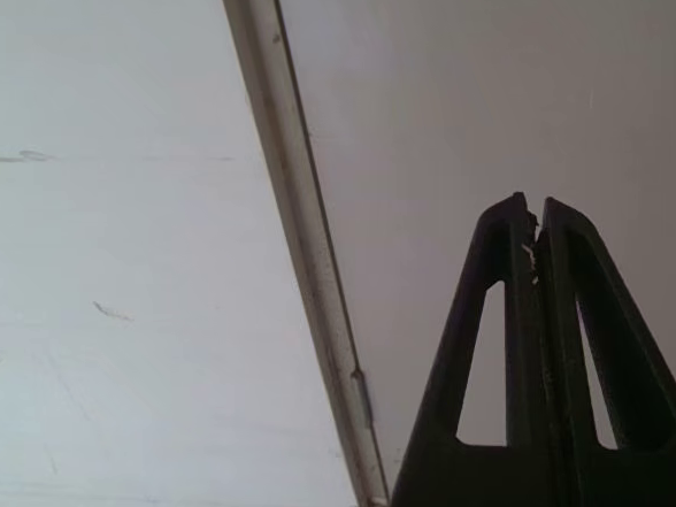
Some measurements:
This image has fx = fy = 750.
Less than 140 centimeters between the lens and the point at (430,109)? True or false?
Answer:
True.
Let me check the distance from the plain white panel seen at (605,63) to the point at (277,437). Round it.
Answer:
Roughly 63 centimeters.
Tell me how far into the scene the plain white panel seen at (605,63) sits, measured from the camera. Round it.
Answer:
Roughly 60 centimeters from the viewpoint.
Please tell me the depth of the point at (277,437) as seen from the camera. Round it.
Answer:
Around 99 centimeters.
